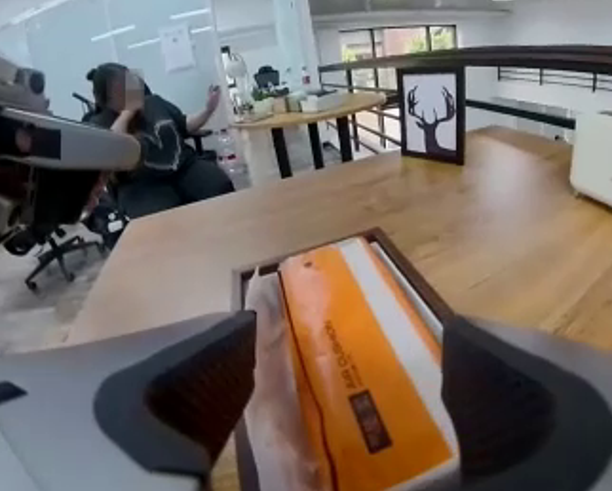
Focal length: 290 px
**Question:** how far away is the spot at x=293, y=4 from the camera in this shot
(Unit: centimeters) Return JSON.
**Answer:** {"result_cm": 239.8}

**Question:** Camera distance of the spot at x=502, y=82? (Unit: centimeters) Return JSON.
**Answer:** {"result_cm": 454.2}

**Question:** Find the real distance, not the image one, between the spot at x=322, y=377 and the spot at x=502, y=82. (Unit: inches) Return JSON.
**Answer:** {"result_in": 271.5}

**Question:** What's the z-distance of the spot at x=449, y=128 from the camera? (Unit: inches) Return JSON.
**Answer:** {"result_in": 19.5}

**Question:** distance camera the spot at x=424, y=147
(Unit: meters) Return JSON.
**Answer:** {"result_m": 0.561}

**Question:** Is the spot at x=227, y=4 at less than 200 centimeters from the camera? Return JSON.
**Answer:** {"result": false}

